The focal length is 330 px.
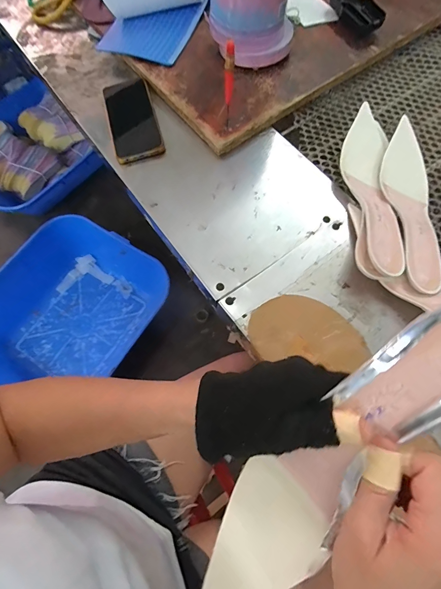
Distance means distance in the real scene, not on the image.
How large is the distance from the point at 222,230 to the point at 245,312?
0.12 m

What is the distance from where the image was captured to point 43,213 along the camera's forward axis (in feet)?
4.32

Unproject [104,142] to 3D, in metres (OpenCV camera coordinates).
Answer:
(-0.179, -0.234, 0.505)

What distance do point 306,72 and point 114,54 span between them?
0.33 meters

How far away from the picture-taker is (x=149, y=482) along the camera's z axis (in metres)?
0.43

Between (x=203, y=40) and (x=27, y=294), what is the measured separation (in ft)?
3.23

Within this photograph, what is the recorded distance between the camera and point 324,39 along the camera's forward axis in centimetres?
55.3

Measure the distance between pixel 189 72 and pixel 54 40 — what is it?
0.29m

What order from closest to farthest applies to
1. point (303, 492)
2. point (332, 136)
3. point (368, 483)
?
point (368, 483) → point (303, 492) → point (332, 136)

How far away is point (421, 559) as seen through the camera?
173mm

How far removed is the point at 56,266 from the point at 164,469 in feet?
3.12

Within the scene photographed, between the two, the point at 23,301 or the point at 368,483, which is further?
the point at 23,301

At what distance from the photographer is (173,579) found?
13.24 inches

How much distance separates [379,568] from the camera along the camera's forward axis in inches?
7.09

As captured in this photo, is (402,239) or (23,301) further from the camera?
(23,301)

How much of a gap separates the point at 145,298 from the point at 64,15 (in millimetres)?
770

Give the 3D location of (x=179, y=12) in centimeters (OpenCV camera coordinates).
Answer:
(-7.1, -48.8, 56.6)

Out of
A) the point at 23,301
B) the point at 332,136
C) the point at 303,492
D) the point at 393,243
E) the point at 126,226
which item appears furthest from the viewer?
the point at 126,226

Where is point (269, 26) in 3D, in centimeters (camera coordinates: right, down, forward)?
(7.4, -40.1, 48.9)

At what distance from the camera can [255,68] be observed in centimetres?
52.5

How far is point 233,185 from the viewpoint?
465mm

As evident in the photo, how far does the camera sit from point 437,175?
0.48 m

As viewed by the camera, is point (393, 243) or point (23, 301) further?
point (23, 301)
